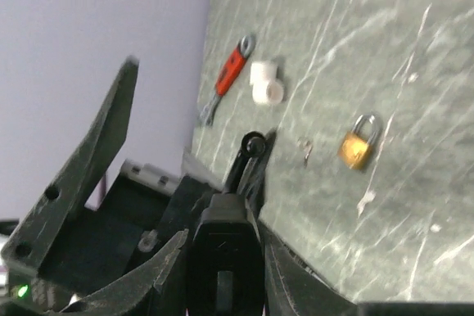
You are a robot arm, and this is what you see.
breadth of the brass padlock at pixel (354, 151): 31 mm
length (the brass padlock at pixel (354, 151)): 58 mm
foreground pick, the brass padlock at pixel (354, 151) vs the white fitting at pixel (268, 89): the brass padlock
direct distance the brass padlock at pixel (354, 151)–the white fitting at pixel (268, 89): 170 mm
